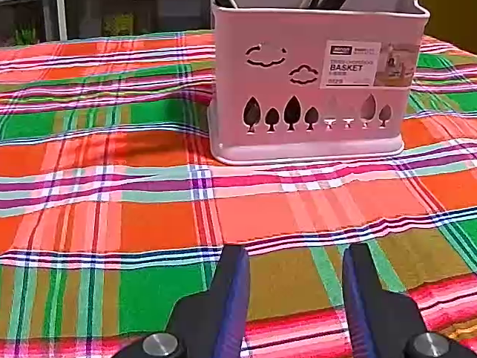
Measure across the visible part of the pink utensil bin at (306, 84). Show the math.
Actual span ≈ 13.9 cm
Edges: (216, 52), (418, 55)
Span in the image = √((418 − 216)² + (55 − 52)²) = 202 px
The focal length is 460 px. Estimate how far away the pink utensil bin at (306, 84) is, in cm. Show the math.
Distance from the camera = focal length × actual span ÷ span in the image = 460 × 13.9 ÷ 202 = 31.7 cm
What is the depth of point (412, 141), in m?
0.36
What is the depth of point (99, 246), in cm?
22.5
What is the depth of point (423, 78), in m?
0.49
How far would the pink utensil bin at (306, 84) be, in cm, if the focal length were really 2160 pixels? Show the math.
Distance from the camera = focal length × actual span ÷ span in the image = 2160 × 13.9 ÷ 202 = 148.6 cm
